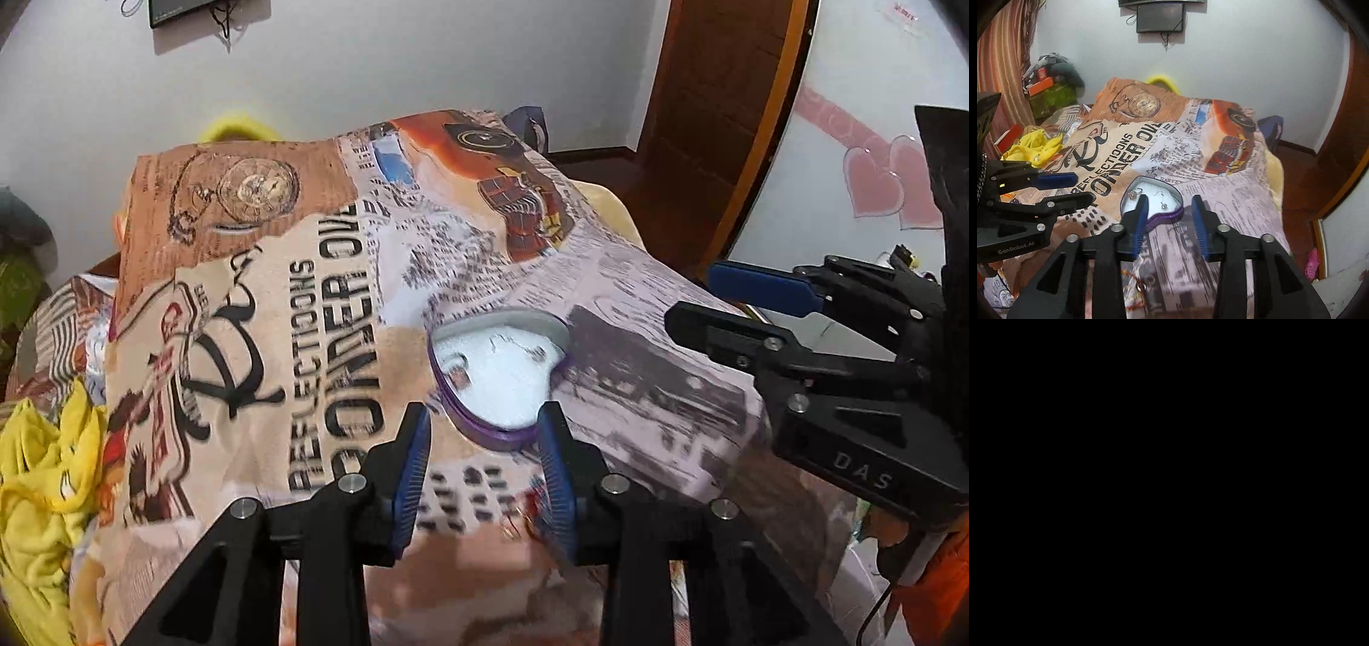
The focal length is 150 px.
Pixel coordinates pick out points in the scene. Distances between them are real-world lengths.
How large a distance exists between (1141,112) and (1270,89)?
1276 millimetres

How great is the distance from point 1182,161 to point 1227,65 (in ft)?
3.92

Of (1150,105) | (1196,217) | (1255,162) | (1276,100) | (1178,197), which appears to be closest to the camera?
(1196,217)

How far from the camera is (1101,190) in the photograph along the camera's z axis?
10.56 inches

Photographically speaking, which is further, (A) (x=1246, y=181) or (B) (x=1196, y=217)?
(A) (x=1246, y=181)

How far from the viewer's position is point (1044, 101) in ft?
3.45

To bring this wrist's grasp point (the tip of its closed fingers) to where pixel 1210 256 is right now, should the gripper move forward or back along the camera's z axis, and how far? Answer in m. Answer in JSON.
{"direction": "back", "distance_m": 0.065}

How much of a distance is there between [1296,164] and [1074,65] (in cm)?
271.6

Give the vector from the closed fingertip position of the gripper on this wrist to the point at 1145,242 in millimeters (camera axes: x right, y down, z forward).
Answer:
(-35, 84, 75)

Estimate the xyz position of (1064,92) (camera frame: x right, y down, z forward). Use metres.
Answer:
(-1.123, -0.761, 1.235)

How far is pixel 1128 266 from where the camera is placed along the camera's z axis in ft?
0.56

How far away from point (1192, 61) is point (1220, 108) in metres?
0.77

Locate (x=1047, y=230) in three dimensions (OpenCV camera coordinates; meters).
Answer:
(-0.089, 0.051, 0.077)

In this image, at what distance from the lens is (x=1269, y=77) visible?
989 mm

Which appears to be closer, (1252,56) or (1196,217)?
(1196,217)

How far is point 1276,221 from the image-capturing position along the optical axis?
22.8 centimetres

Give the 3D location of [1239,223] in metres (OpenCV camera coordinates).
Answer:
(0.122, 0.105, 0.223)

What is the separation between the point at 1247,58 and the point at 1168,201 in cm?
136.6

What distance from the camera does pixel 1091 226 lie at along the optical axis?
208 mm

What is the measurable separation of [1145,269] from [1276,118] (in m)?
1.45

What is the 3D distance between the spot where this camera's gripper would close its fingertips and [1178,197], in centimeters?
11.0

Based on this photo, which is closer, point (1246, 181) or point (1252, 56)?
point (1246, 181)

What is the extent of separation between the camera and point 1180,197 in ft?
0.77

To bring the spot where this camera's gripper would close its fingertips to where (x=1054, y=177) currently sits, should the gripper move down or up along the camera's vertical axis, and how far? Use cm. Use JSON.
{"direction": "up", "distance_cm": 1.9}

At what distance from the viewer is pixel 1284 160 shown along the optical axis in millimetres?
1273

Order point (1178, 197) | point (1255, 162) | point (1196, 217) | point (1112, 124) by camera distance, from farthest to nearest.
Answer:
point (1112, 124) → point (1255, 162) → point (1178, 197) → point (1196, 217)

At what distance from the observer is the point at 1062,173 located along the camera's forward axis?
0.461ft
